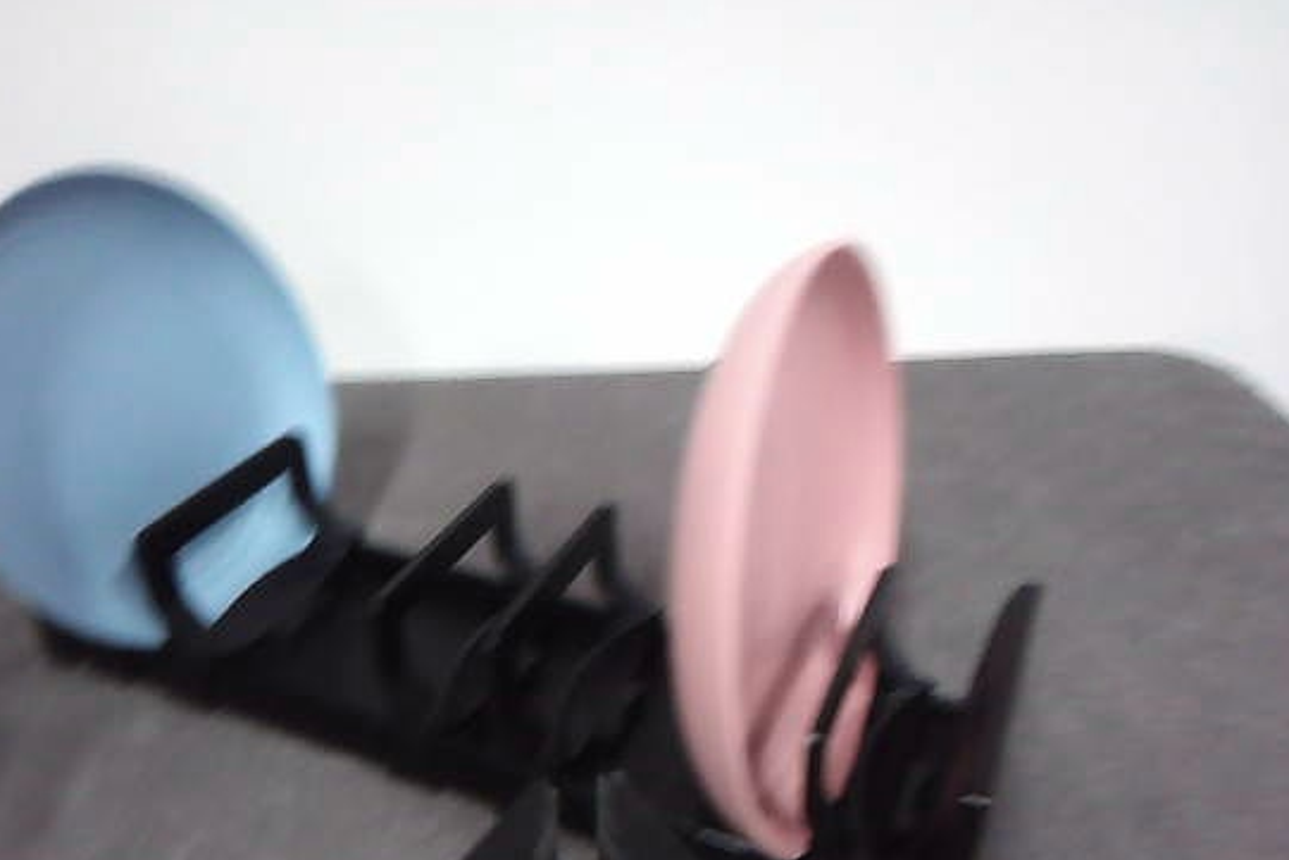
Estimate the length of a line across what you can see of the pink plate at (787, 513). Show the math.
Actual size ≈ 18.4 cm
Opposite edges: (757, 844), (811, 253)
Size in the image = √((811 - 757)² + (844 - 253)²) = 593 px
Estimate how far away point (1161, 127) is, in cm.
66.7
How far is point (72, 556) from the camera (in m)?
0.45
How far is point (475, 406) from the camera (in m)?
0.70
